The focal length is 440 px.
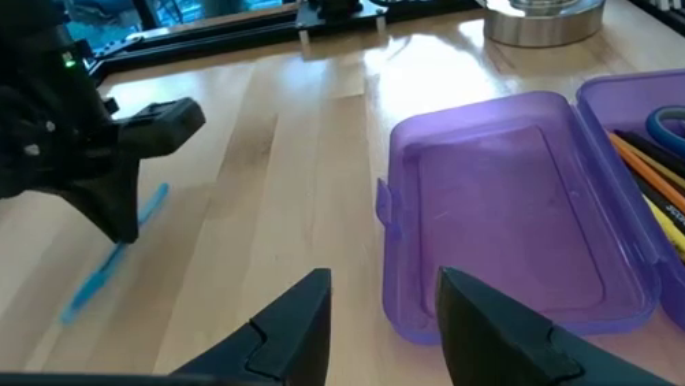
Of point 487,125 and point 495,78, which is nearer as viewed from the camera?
point 487,125

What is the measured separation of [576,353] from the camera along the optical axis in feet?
0.210

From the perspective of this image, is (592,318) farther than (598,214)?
No

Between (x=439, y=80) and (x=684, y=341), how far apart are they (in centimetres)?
33.1

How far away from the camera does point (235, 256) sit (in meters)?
0.323

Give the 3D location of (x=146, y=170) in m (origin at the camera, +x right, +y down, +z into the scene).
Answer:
(-0.195, -0.022, 0.436)

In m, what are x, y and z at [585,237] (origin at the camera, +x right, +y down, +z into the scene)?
(0.149, 0.027, 0.274)

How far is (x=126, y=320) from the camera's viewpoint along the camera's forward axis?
0.291 metres

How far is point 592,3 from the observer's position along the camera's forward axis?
48.1cm

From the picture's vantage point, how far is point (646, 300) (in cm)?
23.1

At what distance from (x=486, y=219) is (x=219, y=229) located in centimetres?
20.2

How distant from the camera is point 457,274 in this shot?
10.1 centimetres

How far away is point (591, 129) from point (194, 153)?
13.71 inches

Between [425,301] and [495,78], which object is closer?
[425,301]

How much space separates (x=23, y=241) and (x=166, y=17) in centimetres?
199.1

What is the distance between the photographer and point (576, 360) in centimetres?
6.2

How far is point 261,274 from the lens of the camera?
0.304 metres

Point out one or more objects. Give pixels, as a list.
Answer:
- yellow pencils (680, 240)
